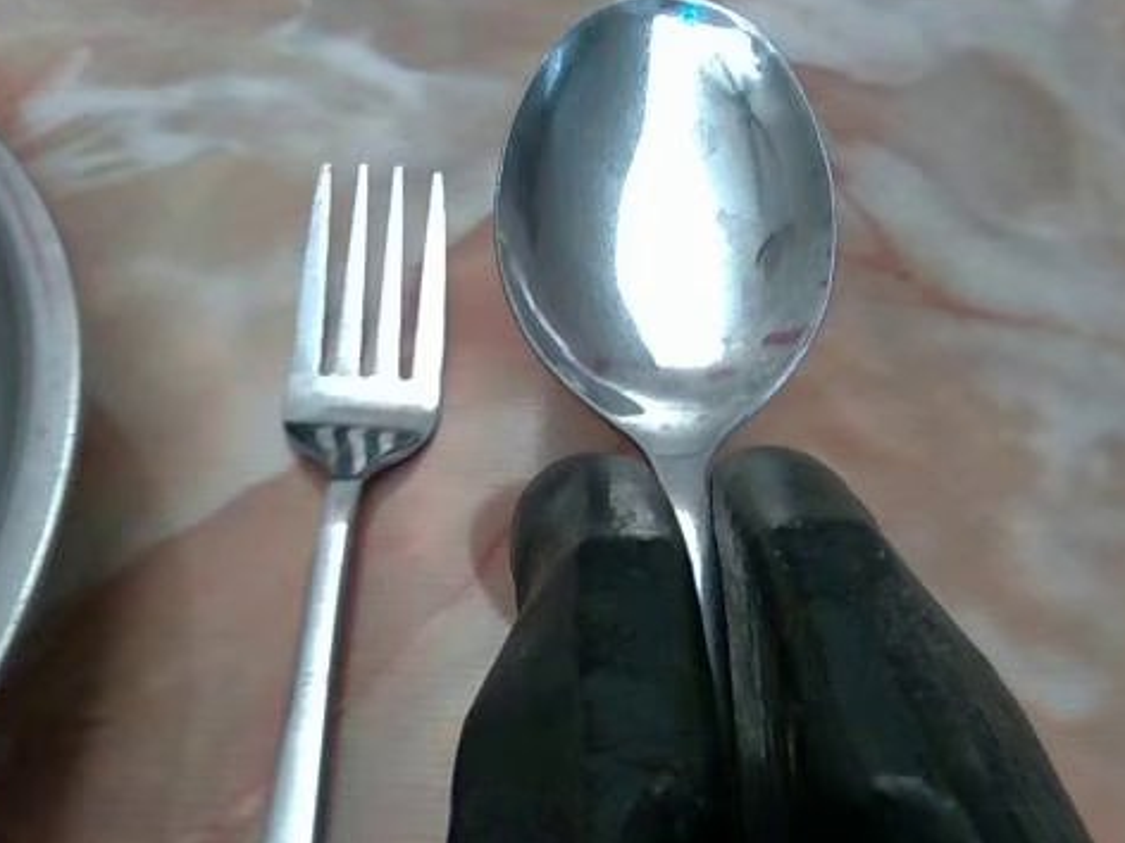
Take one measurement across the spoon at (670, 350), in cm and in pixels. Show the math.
Real size ~ 3.5 cm
Opposite edges: (516, 314), (788, 378)
Size in pixels = sqrt((788 - 516)**2 + (378 - 314)**2) = 279 px
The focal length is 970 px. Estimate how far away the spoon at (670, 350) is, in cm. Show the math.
Distance from the camera = focal length * real size / size in pixels = 970 * 3.5 / 279 = 12.2 cm
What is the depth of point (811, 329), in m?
0.123
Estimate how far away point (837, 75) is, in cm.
22.3
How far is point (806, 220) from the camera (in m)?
0.123
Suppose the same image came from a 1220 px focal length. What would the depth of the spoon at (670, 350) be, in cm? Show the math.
Distance from the camera = focal length * real size / size in pixels = 1220 * 3.5 / 279 = 15.3 cm
